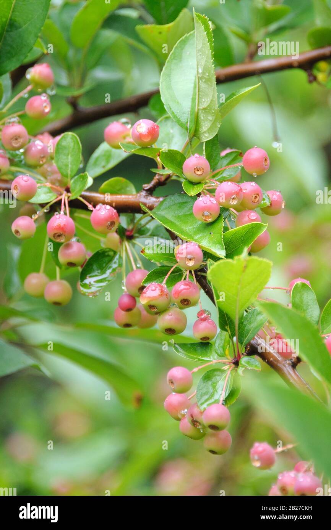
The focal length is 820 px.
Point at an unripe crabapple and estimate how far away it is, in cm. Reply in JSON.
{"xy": [104, 219], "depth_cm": 27.0}
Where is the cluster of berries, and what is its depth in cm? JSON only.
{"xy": [195, 416], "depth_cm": 25.7}
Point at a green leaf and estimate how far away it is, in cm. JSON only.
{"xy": [188, 223], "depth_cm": 26.4}
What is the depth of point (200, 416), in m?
0.26
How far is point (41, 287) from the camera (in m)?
0.33
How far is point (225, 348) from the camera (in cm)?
26.5
